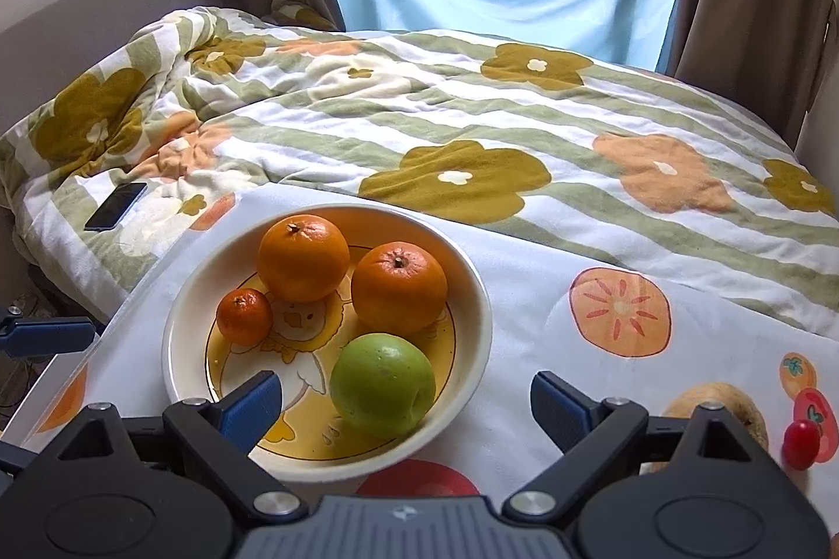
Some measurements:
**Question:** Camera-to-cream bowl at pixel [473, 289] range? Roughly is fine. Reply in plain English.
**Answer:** About 0.26 metres from the camera.

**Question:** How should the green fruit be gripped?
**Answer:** Gently, around its sides

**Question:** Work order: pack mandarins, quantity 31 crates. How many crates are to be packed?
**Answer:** The work order calls for 31 crates.

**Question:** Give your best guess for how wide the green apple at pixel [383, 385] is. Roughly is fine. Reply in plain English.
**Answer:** It's about 0.05 metres across.

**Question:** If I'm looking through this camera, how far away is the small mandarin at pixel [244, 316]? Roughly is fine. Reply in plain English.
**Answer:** Its depth is about 0.25 metres.

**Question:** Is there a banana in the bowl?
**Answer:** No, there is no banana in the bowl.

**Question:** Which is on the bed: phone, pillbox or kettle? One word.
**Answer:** Phone

